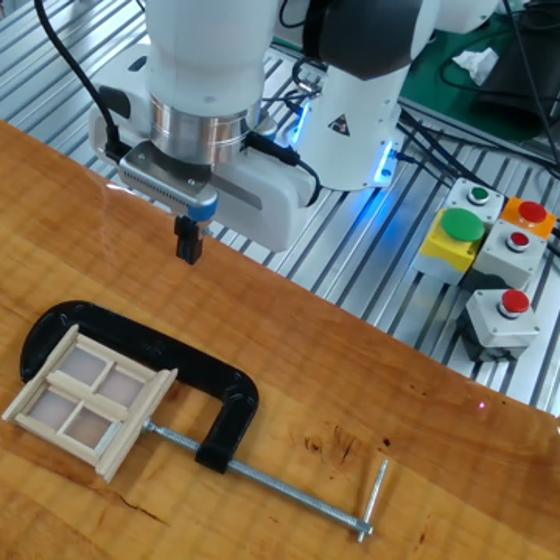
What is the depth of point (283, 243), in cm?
56.7
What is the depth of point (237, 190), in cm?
55.7
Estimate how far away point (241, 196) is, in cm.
56.0
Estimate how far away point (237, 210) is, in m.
0.570
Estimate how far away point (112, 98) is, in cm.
53.5
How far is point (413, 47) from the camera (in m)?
0.483
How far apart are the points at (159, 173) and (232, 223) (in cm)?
7.5
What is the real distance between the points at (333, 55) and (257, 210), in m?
0.132
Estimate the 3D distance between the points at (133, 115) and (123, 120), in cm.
2.8
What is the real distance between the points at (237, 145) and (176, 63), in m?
0.085
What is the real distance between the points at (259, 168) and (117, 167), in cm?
14.5
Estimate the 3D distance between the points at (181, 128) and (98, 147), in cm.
13.6
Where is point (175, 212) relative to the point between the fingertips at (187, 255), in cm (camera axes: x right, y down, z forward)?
-0.8, -3.8, -5.2
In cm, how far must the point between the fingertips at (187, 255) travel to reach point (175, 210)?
6.6
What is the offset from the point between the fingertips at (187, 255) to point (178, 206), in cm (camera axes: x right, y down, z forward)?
-0.5, -4.3, -5.0
